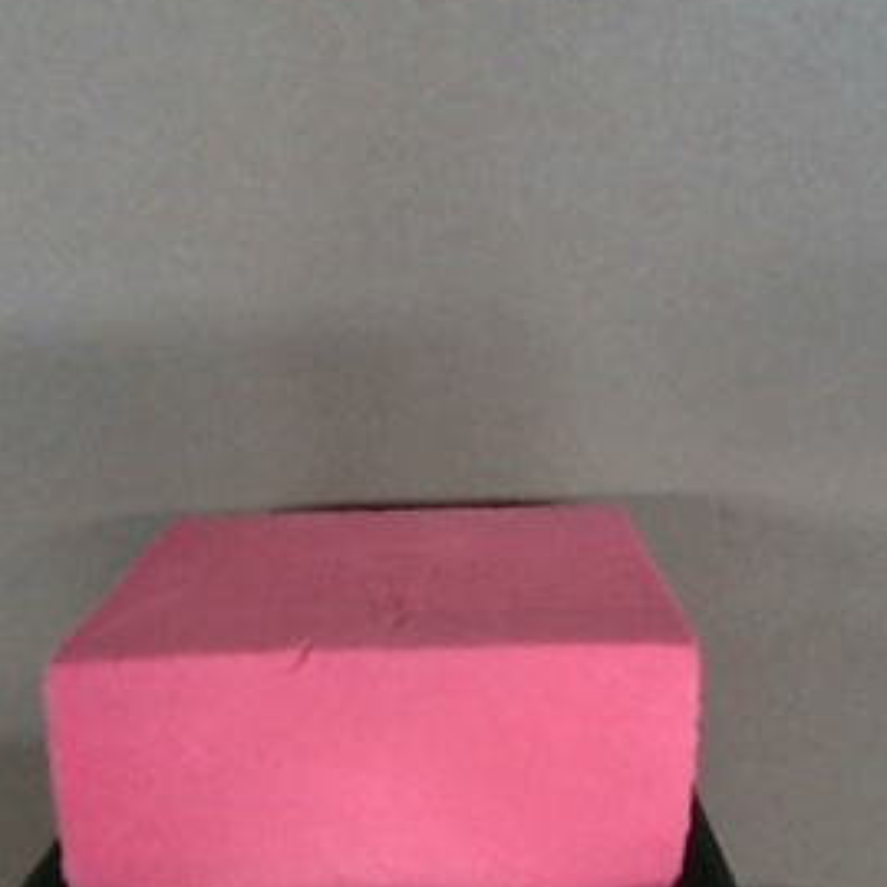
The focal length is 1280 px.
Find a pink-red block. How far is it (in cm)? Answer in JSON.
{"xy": [380, 750], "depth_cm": 11.5}
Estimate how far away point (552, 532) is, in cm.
16.2
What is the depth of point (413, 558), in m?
0.149
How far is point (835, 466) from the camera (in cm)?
19.3
